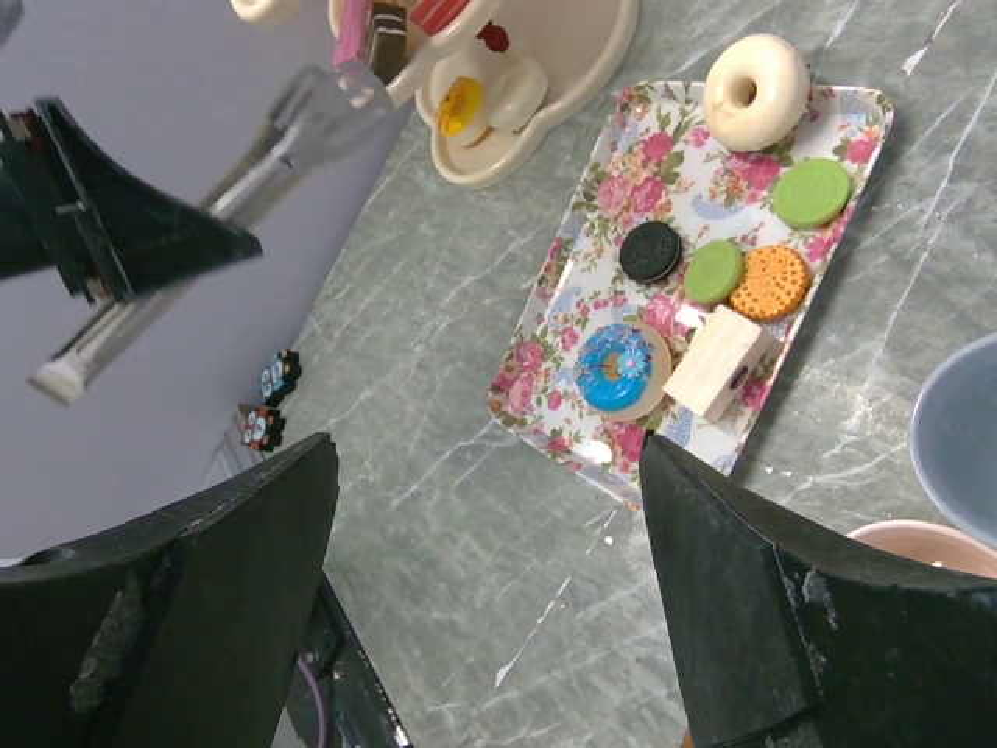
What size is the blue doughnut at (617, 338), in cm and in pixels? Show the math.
Real span ≈ 6.1 cm
Opposite edges: (605, 410), (623, 323)
Apparent span = sqrt((623 - 605)^2 + (410 - 323)^2) = 89 px
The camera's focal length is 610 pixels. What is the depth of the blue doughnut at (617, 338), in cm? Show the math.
Depth = focal length * real span / apparent span = 610 * 6.1 / 89 = 41.8 cm
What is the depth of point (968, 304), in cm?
32.1
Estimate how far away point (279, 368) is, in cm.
77.0
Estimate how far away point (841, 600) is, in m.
0.058
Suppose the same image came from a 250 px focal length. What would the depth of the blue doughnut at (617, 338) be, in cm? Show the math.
Depth = focal length * real span / apparent span = 250 * 6.1 / 89 = 17.1 cm
